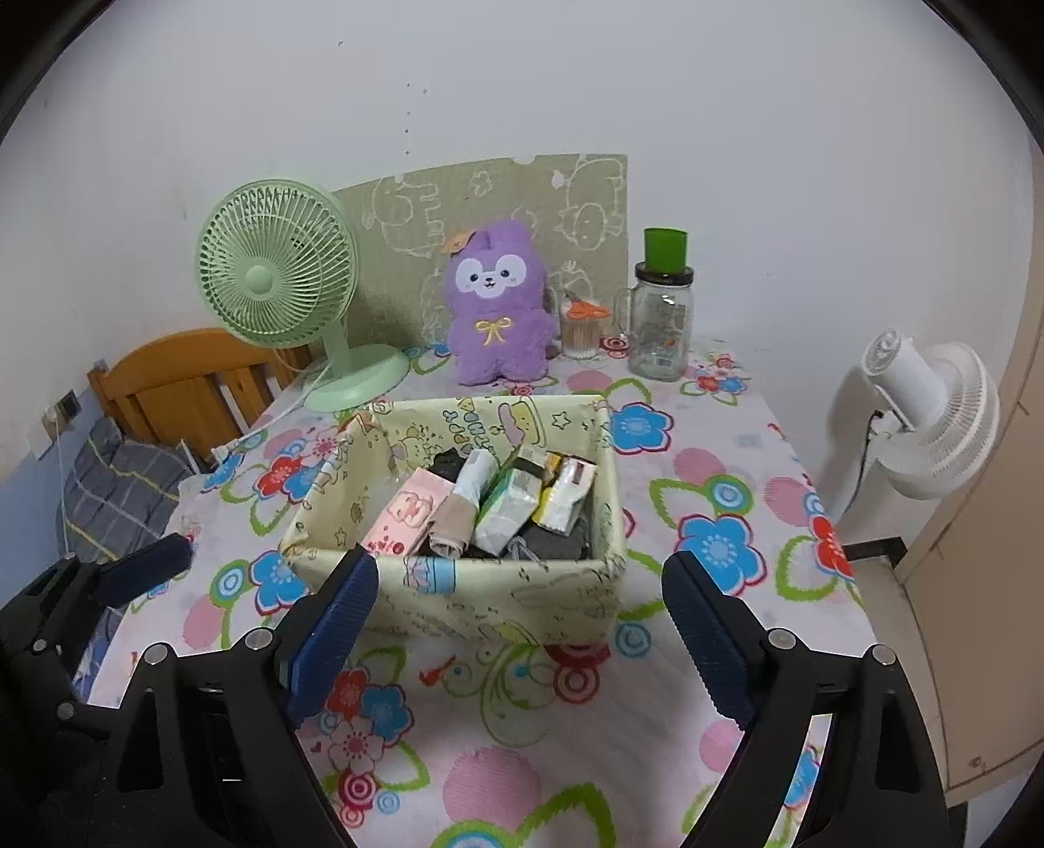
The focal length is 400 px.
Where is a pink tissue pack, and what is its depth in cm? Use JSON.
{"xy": [401, 522], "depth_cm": 26.4}
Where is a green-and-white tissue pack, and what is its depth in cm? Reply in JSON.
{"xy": [509, 505], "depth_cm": 24.1}
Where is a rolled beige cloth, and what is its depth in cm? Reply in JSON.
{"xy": [453, 522], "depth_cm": 24.0}
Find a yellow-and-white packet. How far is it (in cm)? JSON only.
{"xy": [564, 495], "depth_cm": 24.6}
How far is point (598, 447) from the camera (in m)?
0.258
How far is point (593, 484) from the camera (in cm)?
25.6
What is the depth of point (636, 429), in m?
0.411
